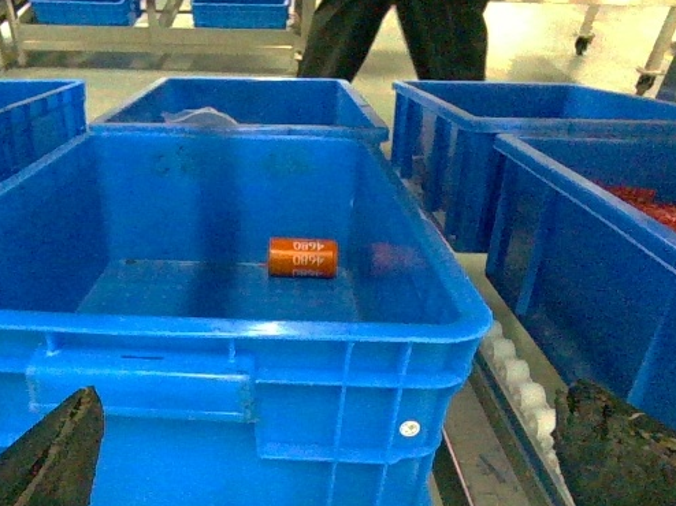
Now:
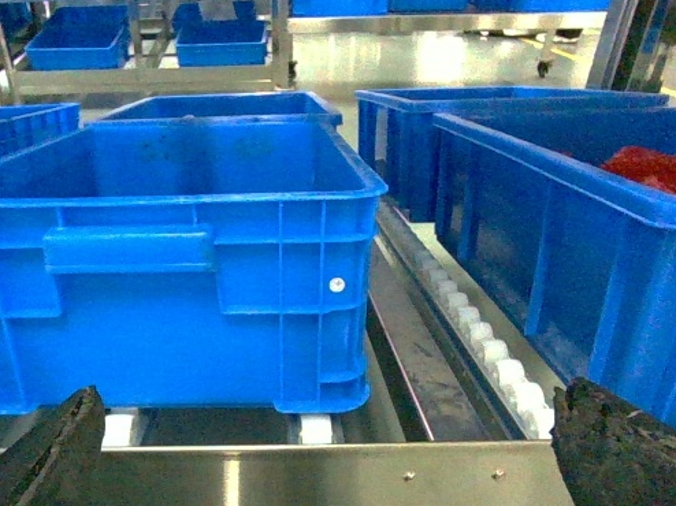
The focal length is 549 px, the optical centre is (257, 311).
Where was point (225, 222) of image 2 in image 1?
[271, 356]
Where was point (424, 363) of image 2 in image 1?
[497, 493]
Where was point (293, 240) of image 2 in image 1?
[361, 383]
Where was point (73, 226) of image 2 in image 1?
[67, 349]
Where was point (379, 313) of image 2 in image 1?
hidden
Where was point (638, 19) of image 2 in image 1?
out of view
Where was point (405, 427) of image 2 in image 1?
out of view
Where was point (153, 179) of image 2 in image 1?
[167, 194]
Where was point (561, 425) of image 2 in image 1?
on the gripper
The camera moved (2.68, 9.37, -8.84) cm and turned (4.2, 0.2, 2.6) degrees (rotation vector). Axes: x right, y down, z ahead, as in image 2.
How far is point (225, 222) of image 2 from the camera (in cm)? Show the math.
Match in image 1: (271, 356)
Lens distortion: small
With the camera's turn undone = (271, 356) rotated by (-4.2, -0.2, -2.6) degrees = (272, 396)
Shift in y = 396 - 222 = 174 px
Pixels from centre = 396 - 311 = 85 px
Depth = (focal length * move down - pixels from centre * move ahead) / shift = (549 * 9.37 - 85 * (-8.84)) / 174 = (5144.13 - (-751.4)) / 174 = 5895.53 / 174 = 33.9 cm
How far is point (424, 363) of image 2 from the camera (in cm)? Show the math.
Match in image 1: (497, 493)
Lens distortion: small
With the camera's turn undone = (497, 493) rotated by (-4.2, -0.2, -2.6) degrees = (510, 527)
Shift in y = 527 - 363 = 164 px
Pixels from centre = 527 - 311 = 216 px
Depth = (focal length * move down - pixels from centre * move ahead) / shift = (549 * 9.37 - 216 * (-8.84)) / 164 = (5144.13 - (-1909.44)) / 164 = 7053.57 / 164 = 43.0 cm
